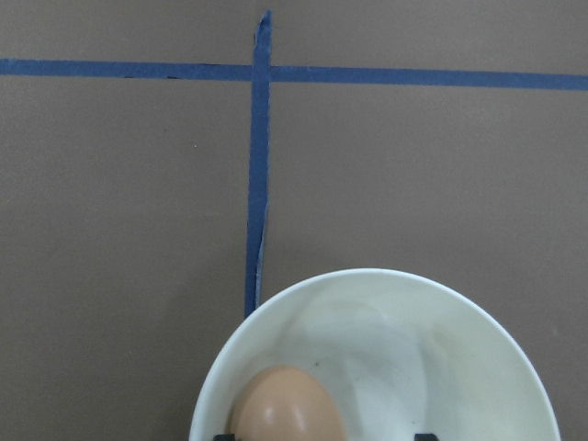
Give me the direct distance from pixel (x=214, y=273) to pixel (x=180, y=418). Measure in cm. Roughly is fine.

6 cm.

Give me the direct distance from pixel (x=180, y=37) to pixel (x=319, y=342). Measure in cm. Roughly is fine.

17 cm.

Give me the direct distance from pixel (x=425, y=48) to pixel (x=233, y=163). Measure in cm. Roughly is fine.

13 cm.

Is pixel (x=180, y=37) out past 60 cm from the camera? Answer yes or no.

No.

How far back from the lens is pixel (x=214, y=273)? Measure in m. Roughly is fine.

0.20 m.

